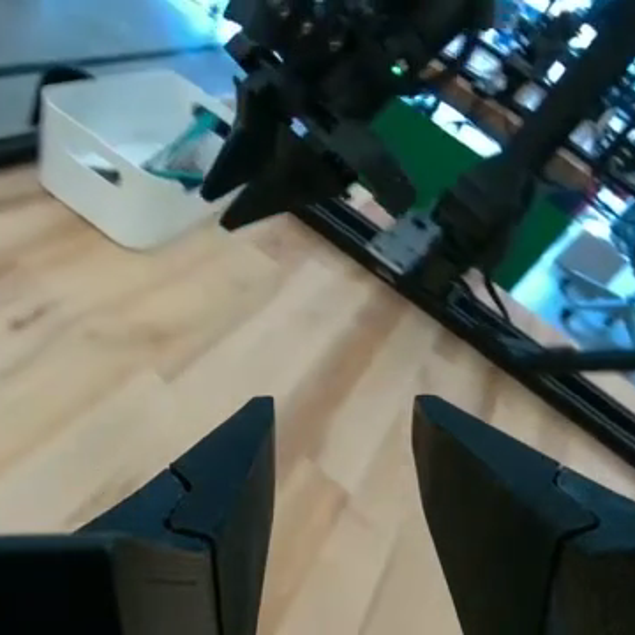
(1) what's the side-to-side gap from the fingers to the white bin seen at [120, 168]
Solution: 14.9 cm left
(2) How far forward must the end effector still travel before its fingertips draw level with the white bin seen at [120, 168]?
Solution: 37.4 cm
